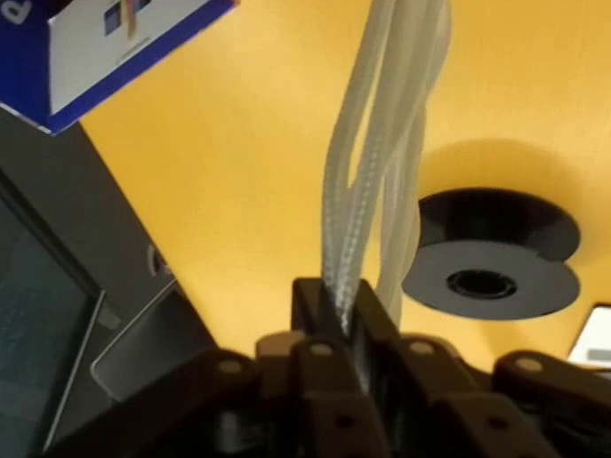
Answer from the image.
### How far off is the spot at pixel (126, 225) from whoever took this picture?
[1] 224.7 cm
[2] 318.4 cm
[2]

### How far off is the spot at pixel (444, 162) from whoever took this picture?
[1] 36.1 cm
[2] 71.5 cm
[2]

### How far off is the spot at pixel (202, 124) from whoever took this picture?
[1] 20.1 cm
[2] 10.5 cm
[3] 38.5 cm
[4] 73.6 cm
[4]

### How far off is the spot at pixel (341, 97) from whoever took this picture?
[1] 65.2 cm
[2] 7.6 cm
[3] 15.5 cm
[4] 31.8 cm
[1]

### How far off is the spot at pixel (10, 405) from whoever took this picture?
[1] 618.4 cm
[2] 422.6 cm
[2]

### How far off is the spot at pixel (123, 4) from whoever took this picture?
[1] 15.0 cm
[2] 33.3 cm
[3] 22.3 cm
[2]

